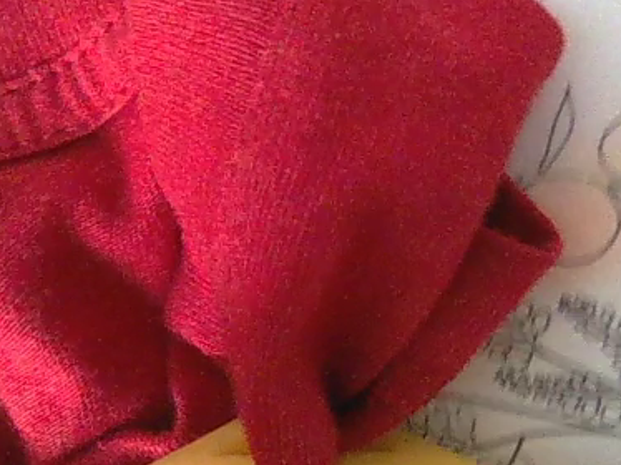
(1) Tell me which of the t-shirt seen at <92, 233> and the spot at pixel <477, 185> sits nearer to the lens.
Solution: the spot at pixel <477, 185>
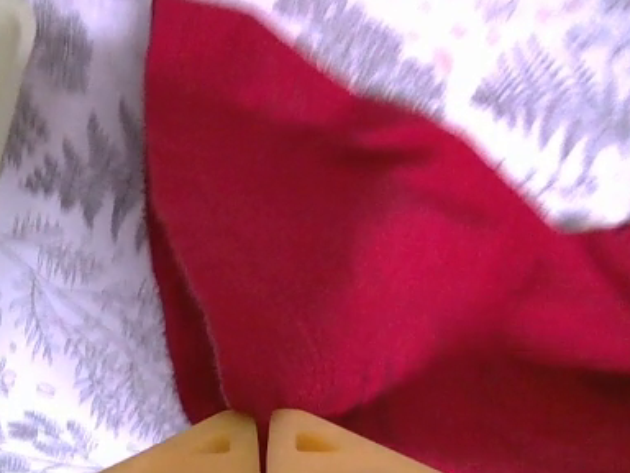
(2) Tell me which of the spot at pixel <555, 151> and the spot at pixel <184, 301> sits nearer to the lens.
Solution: the spot at pixel <184, 301>
